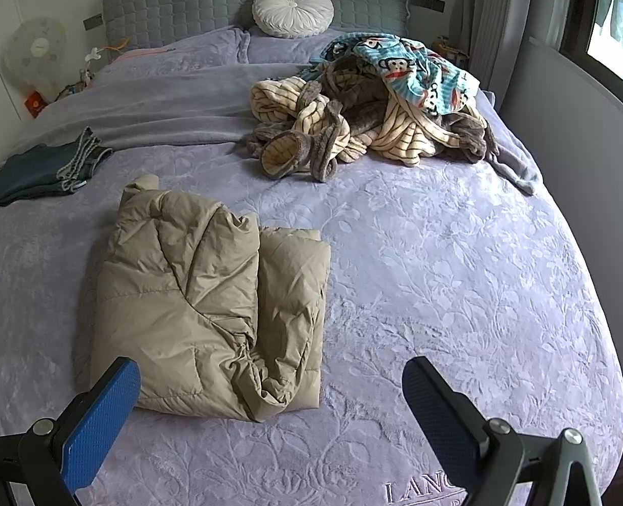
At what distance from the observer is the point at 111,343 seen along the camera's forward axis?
28.4cm

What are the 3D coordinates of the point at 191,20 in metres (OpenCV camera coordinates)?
(-0.595, -1.282, 1.234)

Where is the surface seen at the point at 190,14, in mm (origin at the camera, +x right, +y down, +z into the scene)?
(-595, -1311, 1207)

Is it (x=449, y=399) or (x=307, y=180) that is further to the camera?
(x=307, y=180)

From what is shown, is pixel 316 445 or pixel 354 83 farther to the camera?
pixel 354 83

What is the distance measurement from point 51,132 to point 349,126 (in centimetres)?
92.5

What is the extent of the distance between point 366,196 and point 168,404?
0.469m

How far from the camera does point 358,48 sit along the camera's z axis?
21.82 inches

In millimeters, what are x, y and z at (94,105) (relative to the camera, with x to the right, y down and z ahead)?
(-761, -557, 825)

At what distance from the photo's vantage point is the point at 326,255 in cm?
39.0

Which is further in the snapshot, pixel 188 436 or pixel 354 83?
pixel 354 83

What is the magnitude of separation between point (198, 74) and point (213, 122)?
0.420 meters

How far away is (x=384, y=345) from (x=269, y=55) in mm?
1238

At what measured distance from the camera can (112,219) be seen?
19.83 inches

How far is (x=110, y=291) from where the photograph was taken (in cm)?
32.3

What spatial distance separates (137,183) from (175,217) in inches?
5.06

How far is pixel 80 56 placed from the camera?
132.7 cm

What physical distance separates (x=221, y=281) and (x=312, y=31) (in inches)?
50.04

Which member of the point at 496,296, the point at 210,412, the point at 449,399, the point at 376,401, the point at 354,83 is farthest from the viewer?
the point at 354,83

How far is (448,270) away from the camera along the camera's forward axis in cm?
46.9

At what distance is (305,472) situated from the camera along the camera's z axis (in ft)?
0.959

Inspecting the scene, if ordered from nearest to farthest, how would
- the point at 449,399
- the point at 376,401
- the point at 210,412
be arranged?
the point at 449,399 < the point at 210,412 < the point at 376,401

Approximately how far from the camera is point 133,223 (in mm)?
380
